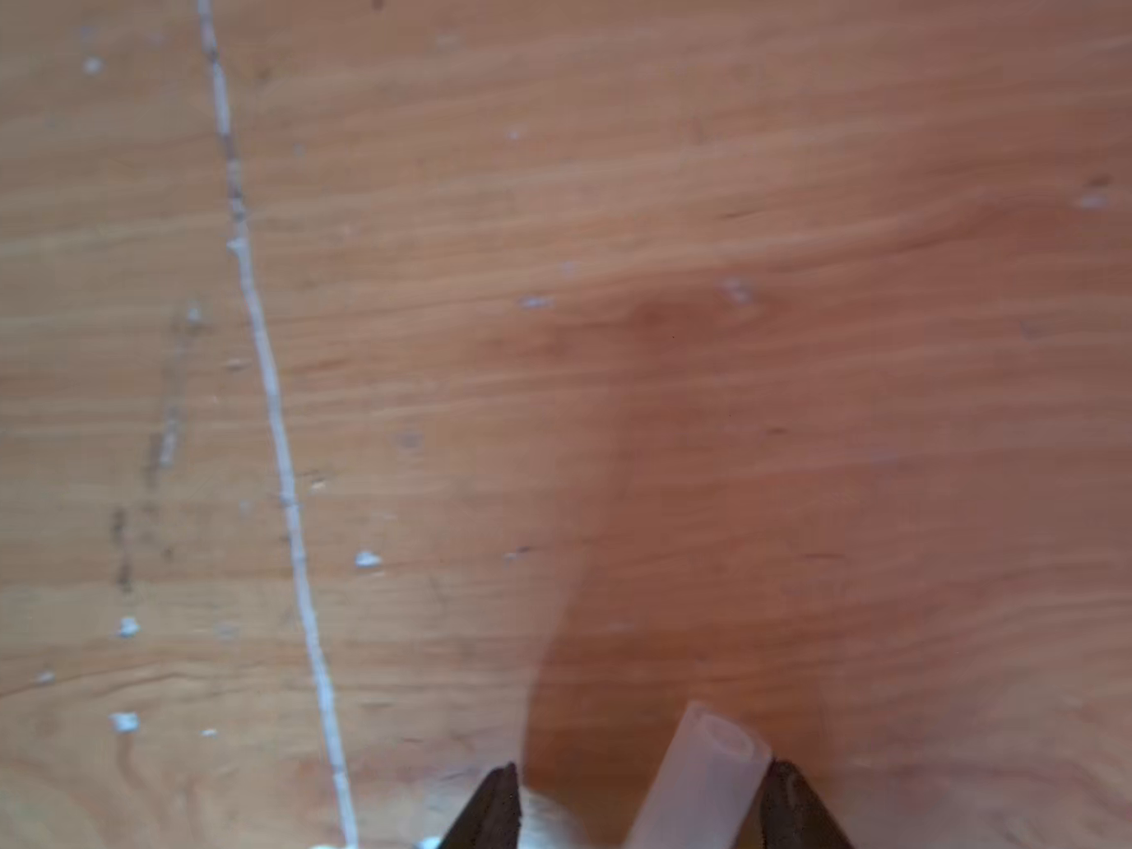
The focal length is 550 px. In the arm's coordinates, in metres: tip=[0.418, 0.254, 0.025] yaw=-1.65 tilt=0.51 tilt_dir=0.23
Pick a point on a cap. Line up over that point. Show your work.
Cap: pixel (688, 829)
Spot straight below the gripper: (641, 774)
Offset right in the image ≈ 0.008 m
Offset up in the image ≈ -0.005 m
Image right, in the arm's axes = (cos(yaw), sin(yaw)) = (cos(-1.65), sin(-1.65)) = (-0.079, -0.997)
Image up, in the arm's axes = (-sin(yaw), cos(yaw)) = (0.997, -0.079)
Move = offset right × image right + offset up × image up = 0.008 × (-0.079, -0.997) + (-0.005) × (0.997, -0.079) = (-0.006, -0.008) m
New position = tip + move = (0.418, 0.254) + (-0.006, -0.008) = (0.412, 0.246) m
Length of the move = √((-0.006)² + (-0.008)²) = 0.010 m
Lined up before the move (within 0.02 m)? 0.010 < 0.02, so yes
